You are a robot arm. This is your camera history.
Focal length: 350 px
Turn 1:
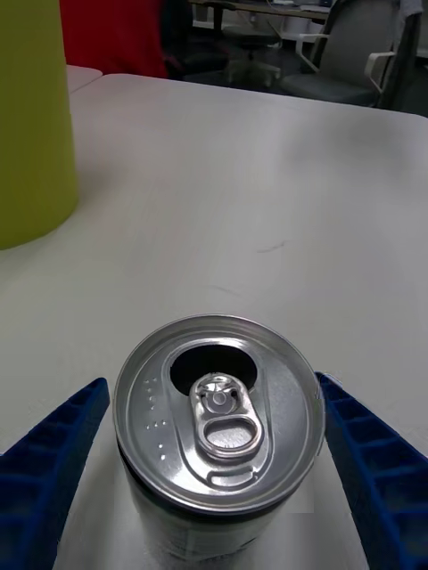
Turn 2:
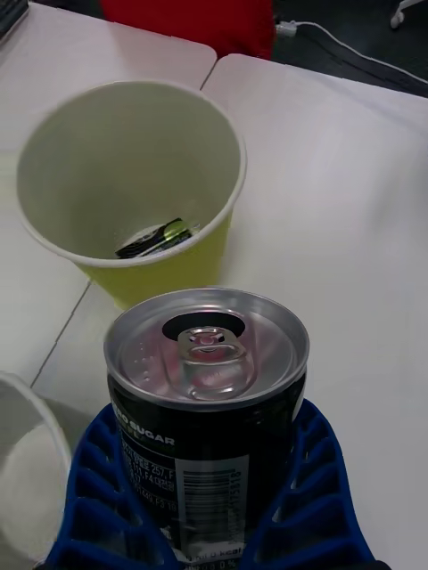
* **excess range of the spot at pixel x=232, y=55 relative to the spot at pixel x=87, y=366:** 22.3 cm
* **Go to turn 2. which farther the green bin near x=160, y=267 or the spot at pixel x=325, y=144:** The spot at pixel x=325, y=144
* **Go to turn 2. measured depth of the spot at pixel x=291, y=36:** 194.1 cm
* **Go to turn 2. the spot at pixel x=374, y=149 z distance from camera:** 58.9 cm
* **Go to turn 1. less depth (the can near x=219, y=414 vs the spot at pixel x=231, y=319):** The can near x=219, y=414
